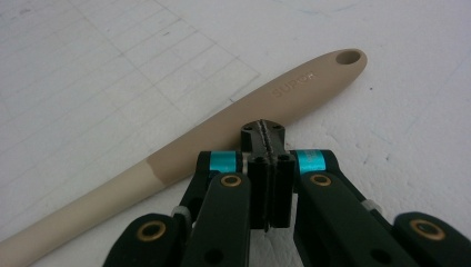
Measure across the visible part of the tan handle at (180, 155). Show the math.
Real size ~ 1.5 cm
Endpoints: (172, 141), (190, 173)
Apparent size = sqrt((190 - 172)**2 + (173 - 141)**2) = 37 px
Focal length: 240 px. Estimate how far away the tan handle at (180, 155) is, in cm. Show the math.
Distance from the camera = focal length * real size / apparent size = 240 * 1.5 / 37 = 9.7 cm
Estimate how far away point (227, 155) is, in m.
0.08
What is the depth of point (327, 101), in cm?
12.2
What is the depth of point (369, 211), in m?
0.06
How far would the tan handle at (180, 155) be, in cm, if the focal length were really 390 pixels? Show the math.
Distance from the camera = focal length * real size / apparent size = 390 * 1.5 / 37 = 15.8 cm
